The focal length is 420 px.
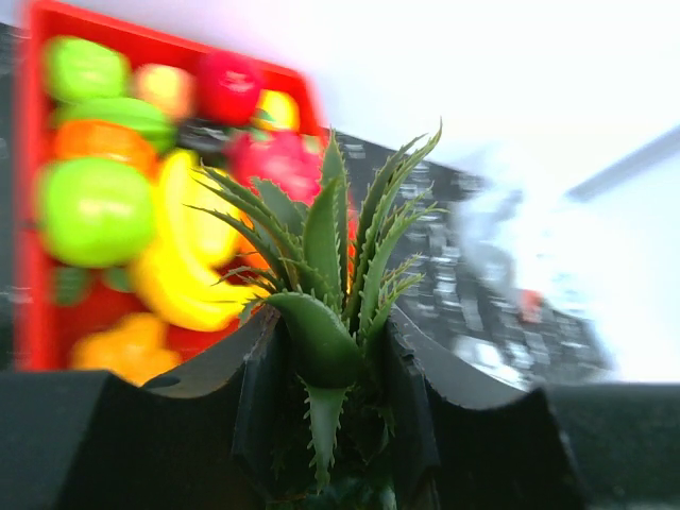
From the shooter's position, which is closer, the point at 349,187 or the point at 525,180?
the point at 349,187

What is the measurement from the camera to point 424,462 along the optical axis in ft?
0.25

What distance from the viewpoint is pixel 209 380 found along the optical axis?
0.08 meters

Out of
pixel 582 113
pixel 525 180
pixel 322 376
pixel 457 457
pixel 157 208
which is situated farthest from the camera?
pixel 525 180

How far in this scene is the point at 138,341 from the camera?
0.33 m

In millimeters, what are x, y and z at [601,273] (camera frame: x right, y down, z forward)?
(547, 31, 862)

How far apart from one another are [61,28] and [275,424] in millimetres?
436

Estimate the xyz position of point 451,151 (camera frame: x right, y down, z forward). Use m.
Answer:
(0.195, -0.191, 0.735)

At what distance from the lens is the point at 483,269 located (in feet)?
2.23

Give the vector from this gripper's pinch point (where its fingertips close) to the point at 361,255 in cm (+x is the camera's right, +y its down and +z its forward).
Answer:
(0.8, -2.0, -3.3)

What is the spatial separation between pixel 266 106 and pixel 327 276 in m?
0.40

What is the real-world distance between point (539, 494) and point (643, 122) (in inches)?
35.64

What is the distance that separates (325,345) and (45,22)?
43.4 centimetres

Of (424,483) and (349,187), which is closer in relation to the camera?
(424,483)

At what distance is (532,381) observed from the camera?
2.066 ft

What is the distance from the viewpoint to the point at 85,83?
366mm

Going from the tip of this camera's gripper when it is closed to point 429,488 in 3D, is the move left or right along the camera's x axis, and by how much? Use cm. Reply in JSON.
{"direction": "right", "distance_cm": 1.8}

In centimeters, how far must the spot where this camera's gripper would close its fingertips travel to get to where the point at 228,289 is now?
23.8

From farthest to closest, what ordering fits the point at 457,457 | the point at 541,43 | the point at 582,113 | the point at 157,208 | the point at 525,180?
the point at 525,180 > the point at 582,113 > the point at 541,43 > the point at 157,208 > the point at 457,457

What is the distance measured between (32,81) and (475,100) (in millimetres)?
551

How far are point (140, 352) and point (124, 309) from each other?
47mm

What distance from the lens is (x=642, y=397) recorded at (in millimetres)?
33

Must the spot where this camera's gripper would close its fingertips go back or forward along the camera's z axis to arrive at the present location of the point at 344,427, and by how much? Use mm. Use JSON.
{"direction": "back", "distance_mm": 36}

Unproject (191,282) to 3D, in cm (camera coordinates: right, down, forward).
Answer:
(-12.3, 1.9, 33.9)

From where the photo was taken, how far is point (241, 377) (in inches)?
3.15

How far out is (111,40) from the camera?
40.0cm

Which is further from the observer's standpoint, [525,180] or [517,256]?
[525,180]
